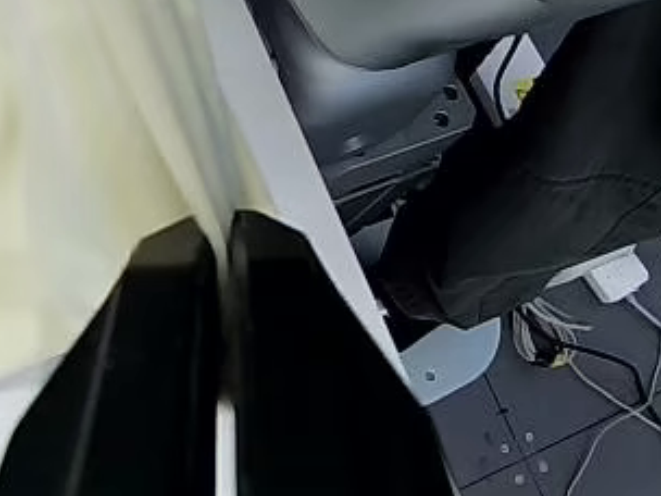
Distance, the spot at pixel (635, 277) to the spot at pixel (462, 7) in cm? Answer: 94.0 cm
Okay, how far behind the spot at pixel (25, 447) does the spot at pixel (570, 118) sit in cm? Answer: 31.2 cm
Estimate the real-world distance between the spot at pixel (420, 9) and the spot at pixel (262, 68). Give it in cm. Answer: 8.5 cm
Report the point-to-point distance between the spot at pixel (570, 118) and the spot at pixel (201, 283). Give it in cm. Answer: 34.0 cm
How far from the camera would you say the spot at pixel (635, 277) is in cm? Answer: 100.6 cm
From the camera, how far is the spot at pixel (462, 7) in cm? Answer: 16.8 cm
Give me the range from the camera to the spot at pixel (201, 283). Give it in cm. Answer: 7.4 cm
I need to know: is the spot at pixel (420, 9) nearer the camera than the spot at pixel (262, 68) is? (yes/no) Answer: Yes
